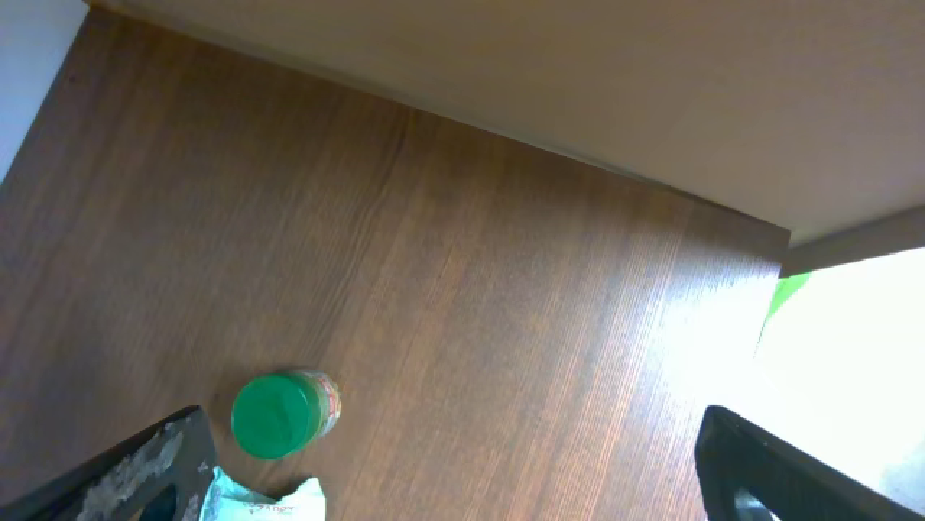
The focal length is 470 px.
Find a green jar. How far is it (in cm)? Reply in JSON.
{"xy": [286, 404], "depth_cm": 37.3}
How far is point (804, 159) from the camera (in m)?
0.345
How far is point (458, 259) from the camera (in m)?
0.467
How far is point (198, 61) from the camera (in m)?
0.523
